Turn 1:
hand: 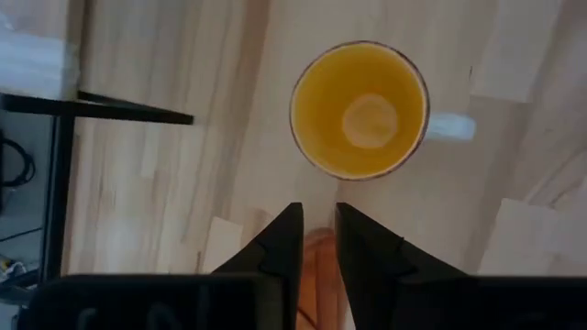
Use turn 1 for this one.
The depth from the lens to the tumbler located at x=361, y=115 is 22.6 cm.
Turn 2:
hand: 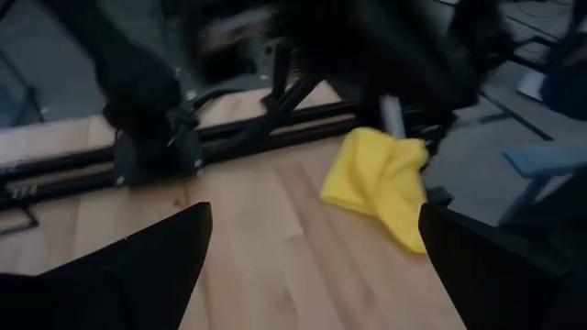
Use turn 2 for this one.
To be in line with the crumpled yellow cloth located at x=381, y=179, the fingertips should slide 10.7 cm right.
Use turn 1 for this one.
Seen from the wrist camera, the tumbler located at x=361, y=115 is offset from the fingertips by 4.0 cm right.
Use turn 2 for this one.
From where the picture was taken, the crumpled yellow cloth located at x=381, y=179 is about 41.0 cm away.
